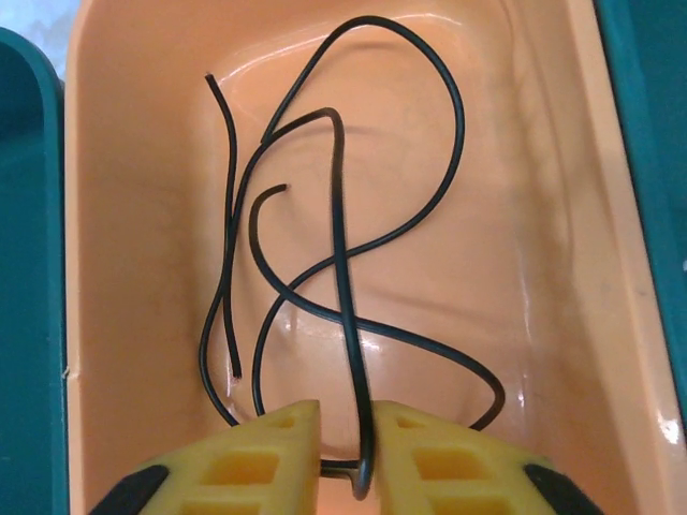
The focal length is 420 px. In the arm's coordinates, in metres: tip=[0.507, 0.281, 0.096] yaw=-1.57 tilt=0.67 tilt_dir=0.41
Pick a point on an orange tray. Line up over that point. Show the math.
Orange tray: pixel (130, 268)
Going straight down, the gripper lands at: (402, 380)
Error right in the picture ~ -0.093 m
Error up in the picture ~ 0.042 m
Picture right, in the arm's axes = (cos(yaw), sin(yaw)) = (cos(-1.57), sin(-1.57)) = (0.001, -1.000)
Picture up, in the arm's axes = (-sin(yaw), cos(yaw)) = (1.000, 0.001)
Move = error right * picture right + error up * picture up = -0.093 * (0.001, -1.000) + 0.042 * (1.000, 0.001) = (0.042, 0.093) m
New position = tip + move = (0.507, 0.281) + (0.042, 0.093) = (0.549, 0.374) m
Length of the move = sqrt(0.042**2 + 0.093**2) = 0.102 m
Lined up before the move (within 0.02 m)? 0.102 >= 0.02, so no
